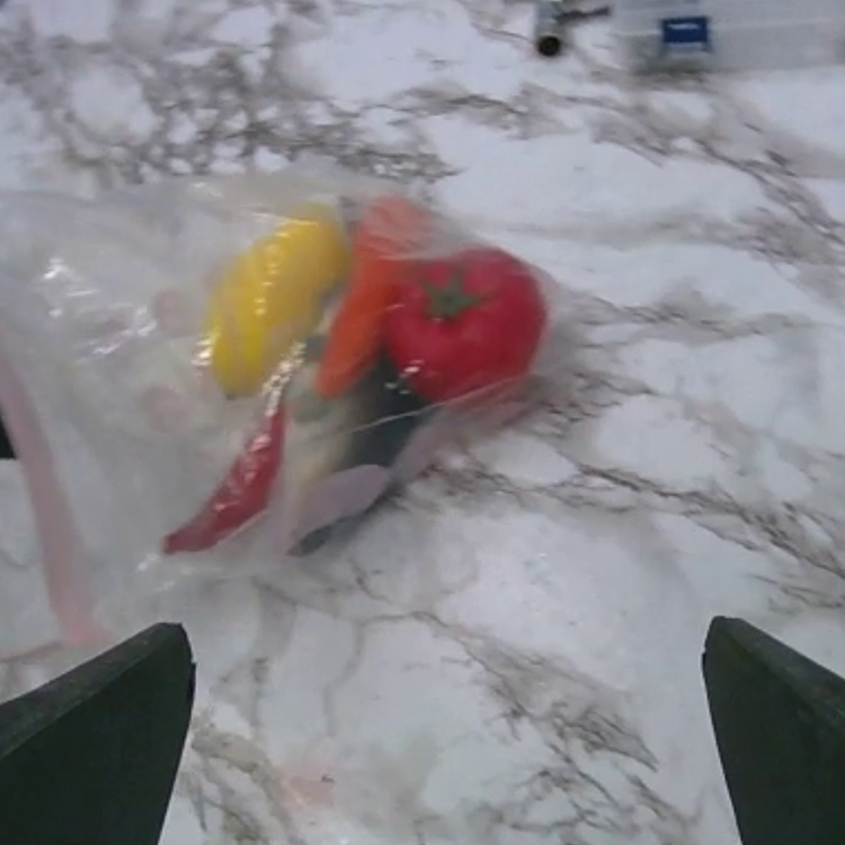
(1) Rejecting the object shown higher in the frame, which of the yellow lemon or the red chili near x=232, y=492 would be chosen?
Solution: the red chili
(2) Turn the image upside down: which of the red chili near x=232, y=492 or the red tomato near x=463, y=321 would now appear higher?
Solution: the red chili
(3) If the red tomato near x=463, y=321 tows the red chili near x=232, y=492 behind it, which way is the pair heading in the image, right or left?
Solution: right
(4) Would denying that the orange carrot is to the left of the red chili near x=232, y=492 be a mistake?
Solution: no
